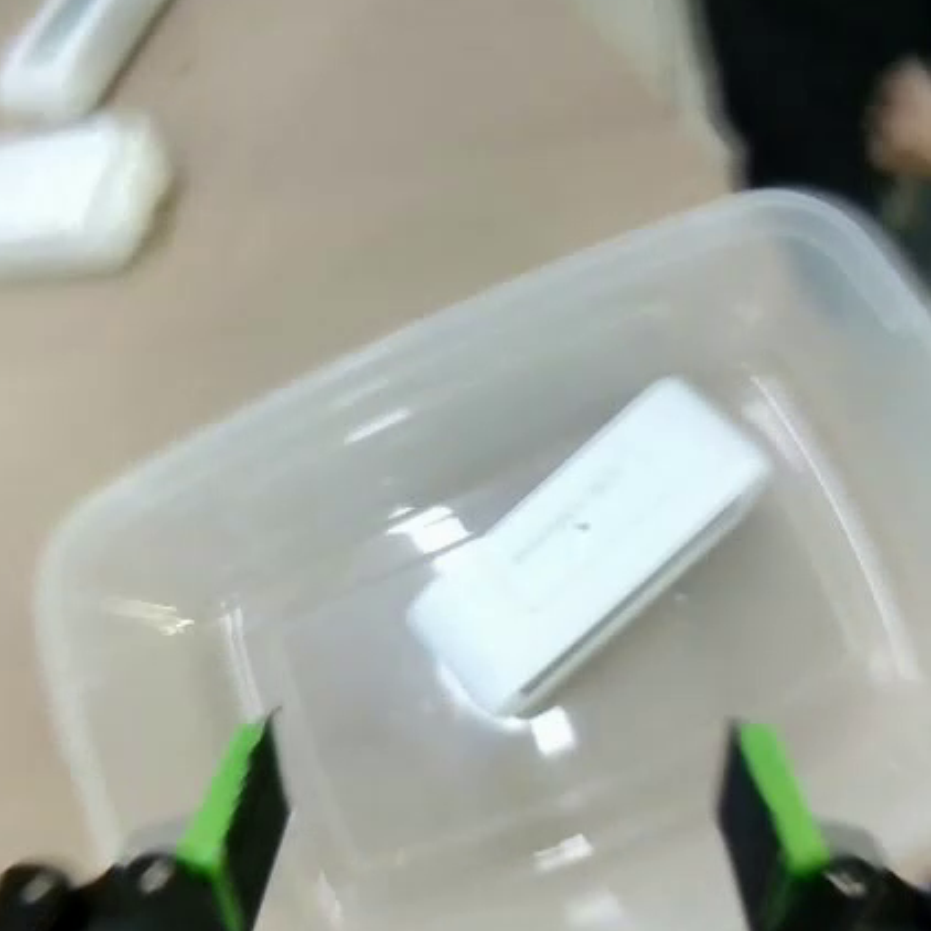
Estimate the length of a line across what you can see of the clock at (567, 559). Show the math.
Physical size: about 13.1 cm
Edge pixels: (448, 670), (723, 415)
Apparent size = sqrt((723 - 448)^2 + (670 - 415)^2) = 375 px
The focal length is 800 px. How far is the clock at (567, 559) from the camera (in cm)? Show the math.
Depth = focal length * physical size / apparent size = 800 * 13.1 / 375 = 27.9 cm
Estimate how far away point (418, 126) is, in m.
0.407
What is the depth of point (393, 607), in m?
0.345
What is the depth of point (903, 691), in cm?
29.5
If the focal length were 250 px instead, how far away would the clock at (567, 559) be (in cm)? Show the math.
Depth = focal length * physical size / apparent size = 250 * 13.1 / 375 = 8.7 cm
